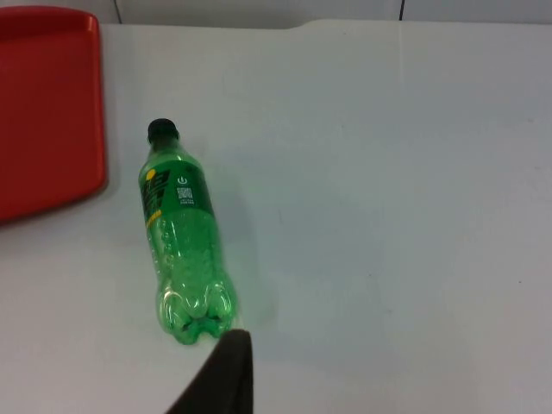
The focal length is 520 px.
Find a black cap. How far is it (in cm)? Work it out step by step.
Location: (161, 127)
Edges: (148, 132), (175, 127)
Span in pixels = sqrt((175 - 148)^2 + (132 - 127)^2) = 27 px
Actual span: about 2.8 cm
Depth = focal length * actual span / span in pixels = 520 * 2.8 / 27 = 53.9 cm
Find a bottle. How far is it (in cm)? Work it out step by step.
Location: (196, 295)
Edges: (147, 235), (216, 225)
Span in pixels = sqrt((216 - 147)^2 + (235 - 225)^2) = 70 px
Actual span: about 5.8 cm
Depth = focal length * actual span / span in pixels = 520 * 5.8 / 70 = 43.1 cm
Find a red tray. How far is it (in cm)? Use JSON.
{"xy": [53, 151], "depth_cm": 57.1}
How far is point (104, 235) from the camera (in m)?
0.50
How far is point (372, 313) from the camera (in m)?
0.44
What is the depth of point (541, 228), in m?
0.49
